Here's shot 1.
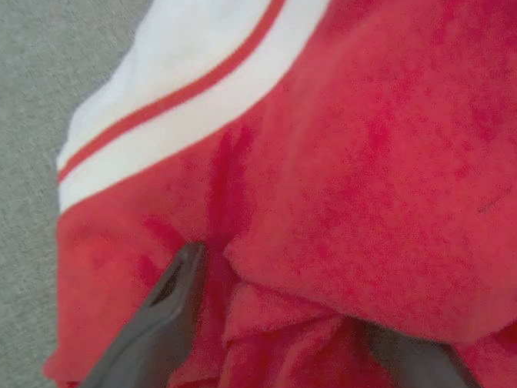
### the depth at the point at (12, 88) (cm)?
17.2 cm

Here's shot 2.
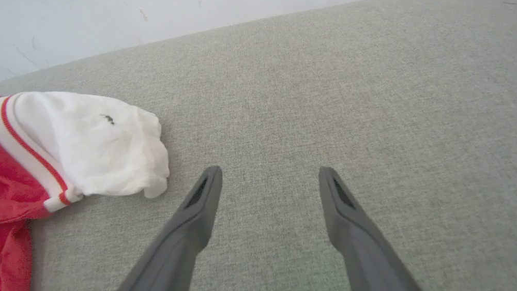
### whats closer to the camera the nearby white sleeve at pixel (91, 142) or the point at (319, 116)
The nearby white sleeve at pixel (91, 142)

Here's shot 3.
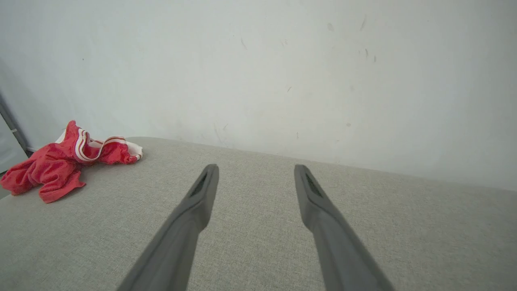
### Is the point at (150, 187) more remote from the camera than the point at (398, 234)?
Yes

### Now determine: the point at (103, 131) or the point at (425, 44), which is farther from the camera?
The point at (103, 131)

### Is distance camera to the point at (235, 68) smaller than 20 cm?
No

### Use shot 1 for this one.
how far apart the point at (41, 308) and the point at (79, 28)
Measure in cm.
13.6 cm

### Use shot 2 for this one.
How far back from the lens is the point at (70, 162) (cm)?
15.0 cm

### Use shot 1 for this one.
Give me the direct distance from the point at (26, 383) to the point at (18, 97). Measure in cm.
11.5 cm

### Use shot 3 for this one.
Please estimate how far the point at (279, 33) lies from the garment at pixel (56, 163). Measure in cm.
51.6 cm

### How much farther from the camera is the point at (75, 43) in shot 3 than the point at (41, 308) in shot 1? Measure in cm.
55.2 cm

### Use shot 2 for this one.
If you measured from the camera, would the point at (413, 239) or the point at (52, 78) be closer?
The point at (413, 239)

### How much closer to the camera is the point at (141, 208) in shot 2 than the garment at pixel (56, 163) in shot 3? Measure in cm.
19.0 cm

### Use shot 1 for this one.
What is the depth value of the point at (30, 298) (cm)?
13.5 cm

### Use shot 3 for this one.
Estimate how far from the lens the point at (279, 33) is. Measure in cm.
44.9 cm

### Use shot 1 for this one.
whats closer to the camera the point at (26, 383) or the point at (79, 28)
The point at (26, 383)

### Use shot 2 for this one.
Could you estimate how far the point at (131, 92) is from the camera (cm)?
25.2 cm

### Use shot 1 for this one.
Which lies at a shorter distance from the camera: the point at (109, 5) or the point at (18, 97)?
The point at (18, 97)

